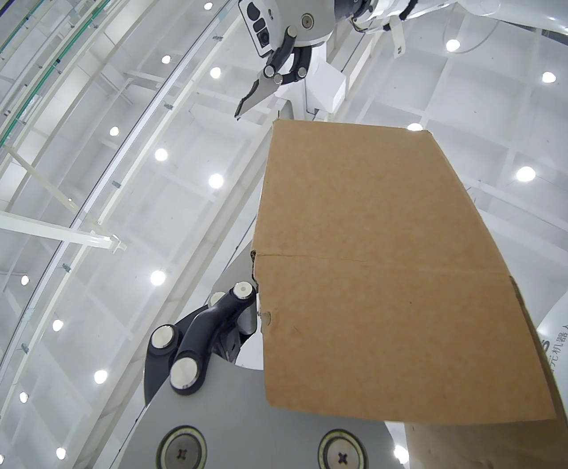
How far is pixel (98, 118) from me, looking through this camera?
around 11.4 ft
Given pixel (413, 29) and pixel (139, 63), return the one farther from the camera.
pixel (139, 63)
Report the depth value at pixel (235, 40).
around 11.7 ft
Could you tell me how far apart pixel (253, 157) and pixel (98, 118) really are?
around 9.2 ft
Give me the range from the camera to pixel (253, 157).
around 10.8 ft
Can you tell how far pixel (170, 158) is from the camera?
around 12.1 ft
